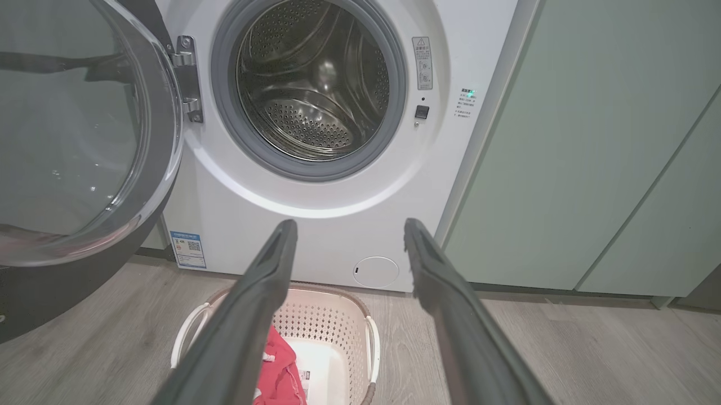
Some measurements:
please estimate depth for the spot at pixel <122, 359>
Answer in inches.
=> 20 inches
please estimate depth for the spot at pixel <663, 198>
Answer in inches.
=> 24 inches
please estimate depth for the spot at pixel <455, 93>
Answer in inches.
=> 18 inches
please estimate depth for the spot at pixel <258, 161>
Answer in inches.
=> 22 inches
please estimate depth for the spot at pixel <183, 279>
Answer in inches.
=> 27 inches
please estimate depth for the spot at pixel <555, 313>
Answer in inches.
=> 31 inches
